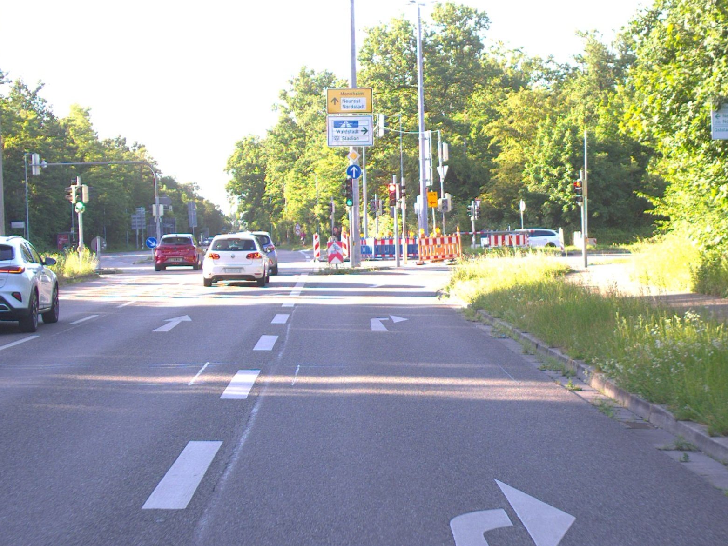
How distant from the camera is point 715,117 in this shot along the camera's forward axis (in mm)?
29537

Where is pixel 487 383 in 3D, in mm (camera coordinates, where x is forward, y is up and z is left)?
(16809, -1155, -1300)

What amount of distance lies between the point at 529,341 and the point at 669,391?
9.58m

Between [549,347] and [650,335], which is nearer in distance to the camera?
[650,335]

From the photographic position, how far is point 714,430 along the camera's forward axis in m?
11.8

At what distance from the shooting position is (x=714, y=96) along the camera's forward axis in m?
30.5

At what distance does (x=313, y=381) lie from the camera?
55.4 ft

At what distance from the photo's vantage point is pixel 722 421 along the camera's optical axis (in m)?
11.6

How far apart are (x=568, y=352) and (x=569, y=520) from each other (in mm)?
10745

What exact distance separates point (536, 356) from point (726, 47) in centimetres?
1102

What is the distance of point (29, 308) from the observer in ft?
76.8

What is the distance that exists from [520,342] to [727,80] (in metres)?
9.59

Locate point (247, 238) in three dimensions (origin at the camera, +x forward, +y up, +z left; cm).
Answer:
(4509, 96, 329)

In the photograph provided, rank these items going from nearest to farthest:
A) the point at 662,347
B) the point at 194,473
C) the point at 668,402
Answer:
the point at 194,473 → the point at 668,402 → the point at 662,347

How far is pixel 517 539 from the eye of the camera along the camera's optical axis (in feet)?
26.9

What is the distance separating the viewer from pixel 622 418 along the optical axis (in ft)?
43.9

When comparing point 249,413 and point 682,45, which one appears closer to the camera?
point 249,413

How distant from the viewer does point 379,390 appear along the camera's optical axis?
15922mm

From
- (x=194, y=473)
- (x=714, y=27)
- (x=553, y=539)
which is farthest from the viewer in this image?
(x=714, y=27)

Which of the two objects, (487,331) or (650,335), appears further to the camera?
(487,331)

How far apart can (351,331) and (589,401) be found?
10.2 meters

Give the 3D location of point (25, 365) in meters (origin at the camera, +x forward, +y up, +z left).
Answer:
(18.80, -1.08, 3.97)

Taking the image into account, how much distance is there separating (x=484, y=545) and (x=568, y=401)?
7039mm
